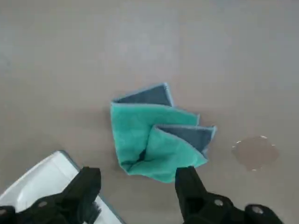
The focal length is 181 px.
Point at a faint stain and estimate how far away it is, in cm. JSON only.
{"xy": [255, 151], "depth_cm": 29.5}
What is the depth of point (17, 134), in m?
0.29
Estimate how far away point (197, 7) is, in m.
0.26
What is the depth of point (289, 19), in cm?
25.7
